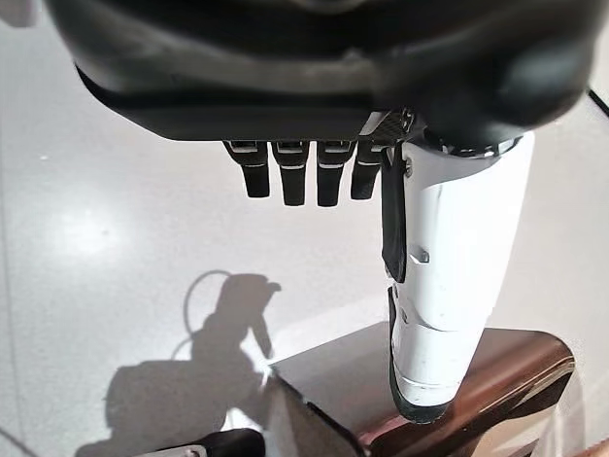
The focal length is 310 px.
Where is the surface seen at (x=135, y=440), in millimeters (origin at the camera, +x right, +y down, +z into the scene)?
(-258, 324, 495)

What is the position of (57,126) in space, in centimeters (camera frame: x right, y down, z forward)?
(-50.8, -20.9, 66.7)

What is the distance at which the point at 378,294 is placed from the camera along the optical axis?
2.259 ft

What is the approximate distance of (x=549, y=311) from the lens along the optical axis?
78.4cm

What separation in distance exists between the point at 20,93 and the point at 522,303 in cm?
122.8

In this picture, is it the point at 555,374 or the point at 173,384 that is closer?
the point at 555,374

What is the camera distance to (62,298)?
0.546 m

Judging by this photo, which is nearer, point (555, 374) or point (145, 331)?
point (555, 374)

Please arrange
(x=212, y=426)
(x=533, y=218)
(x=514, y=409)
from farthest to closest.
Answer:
1. (x=533, y=218)
2. (x=212, y=426)
3. (x=514, y=409)

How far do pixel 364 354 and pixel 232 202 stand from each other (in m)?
0.416

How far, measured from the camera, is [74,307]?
1.787ft

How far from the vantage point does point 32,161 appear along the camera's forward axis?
0.625 metres

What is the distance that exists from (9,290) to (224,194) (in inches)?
15.35

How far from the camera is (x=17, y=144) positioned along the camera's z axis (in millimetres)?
632

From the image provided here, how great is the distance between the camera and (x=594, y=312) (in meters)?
0.820

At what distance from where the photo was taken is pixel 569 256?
878 millimetres

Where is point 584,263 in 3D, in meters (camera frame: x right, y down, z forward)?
(0.798, 0.101, 0.881)

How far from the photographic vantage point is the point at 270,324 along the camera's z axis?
0.611 meters

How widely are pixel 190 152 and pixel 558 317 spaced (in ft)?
3.215

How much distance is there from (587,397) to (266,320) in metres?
0.768

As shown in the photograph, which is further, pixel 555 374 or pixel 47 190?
pixel 47 190

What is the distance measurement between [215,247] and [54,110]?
0.450 m

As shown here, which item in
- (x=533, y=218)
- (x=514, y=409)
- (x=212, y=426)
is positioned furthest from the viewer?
(x=533, y=218)
